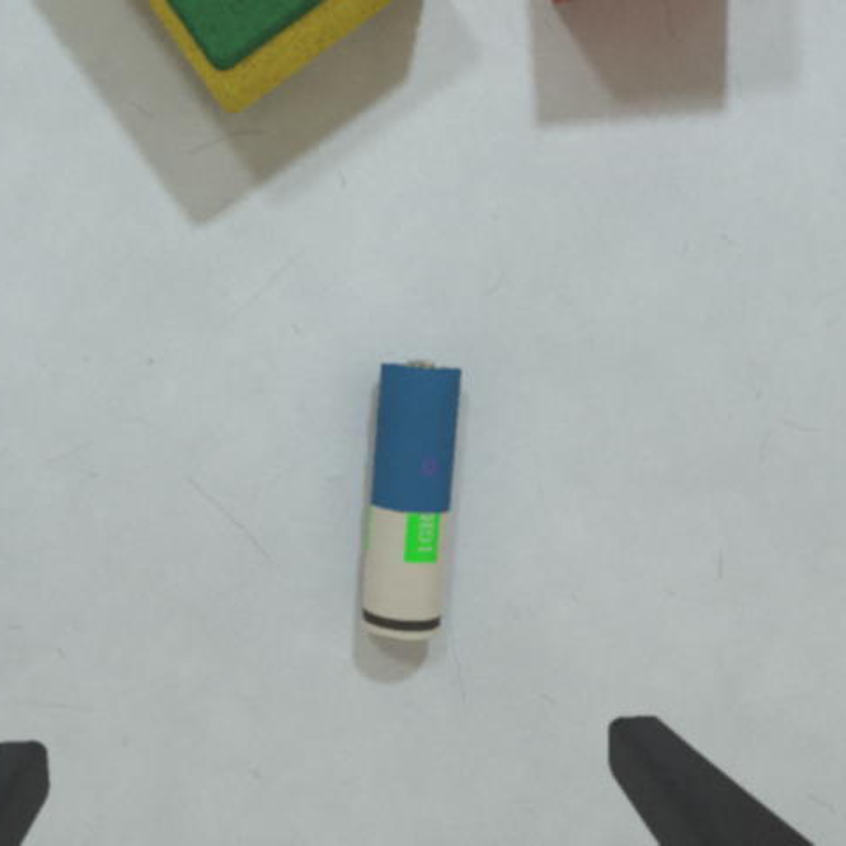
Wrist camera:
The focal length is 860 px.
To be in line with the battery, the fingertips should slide 2 cm to the right.
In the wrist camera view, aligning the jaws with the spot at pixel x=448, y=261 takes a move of 3 cm to the right and 8 cm up.
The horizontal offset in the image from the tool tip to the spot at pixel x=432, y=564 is 3 cm to the right.
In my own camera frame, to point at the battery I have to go up.
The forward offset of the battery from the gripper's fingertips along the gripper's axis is 10 cm.
